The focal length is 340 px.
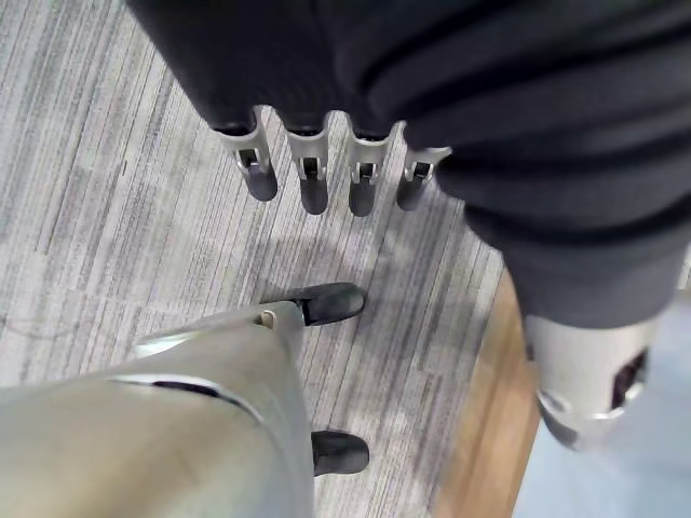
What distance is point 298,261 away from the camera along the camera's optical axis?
0.582 m

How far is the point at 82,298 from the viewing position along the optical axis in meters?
0.575

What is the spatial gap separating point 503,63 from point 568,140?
0.015 meters

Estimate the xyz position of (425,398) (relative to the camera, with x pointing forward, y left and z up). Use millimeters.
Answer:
(614, -127, -217)

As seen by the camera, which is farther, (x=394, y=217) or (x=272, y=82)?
(x=394, y=217)

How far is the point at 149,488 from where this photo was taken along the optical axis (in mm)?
78

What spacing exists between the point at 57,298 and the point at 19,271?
0.253ft

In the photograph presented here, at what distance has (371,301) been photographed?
59.3 centimetres

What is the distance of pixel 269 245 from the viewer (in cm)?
57.8

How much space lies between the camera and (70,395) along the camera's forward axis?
10.6 centimetres

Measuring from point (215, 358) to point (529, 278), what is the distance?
146 millimetres

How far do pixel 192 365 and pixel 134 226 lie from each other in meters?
0.539

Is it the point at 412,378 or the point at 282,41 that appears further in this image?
the point at 412,378

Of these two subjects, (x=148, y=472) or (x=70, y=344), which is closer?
(x=148, y=472)

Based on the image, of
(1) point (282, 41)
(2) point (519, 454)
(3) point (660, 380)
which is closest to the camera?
(1) point (282, 41)

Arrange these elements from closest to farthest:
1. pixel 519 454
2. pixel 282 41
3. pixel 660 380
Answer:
pixel 282 41, pixel 660 380, pixel 519 454

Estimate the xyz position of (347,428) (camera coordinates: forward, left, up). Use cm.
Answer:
(61.5, 1.7, -27.3)

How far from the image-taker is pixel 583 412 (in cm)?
8.7

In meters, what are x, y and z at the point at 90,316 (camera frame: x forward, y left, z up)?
(0.579, 0.464, -0.063)

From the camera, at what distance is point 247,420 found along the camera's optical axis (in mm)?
129

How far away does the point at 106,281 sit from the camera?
22.63 inches

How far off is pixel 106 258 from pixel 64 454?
0.615 metres

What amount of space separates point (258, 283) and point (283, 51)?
544mm
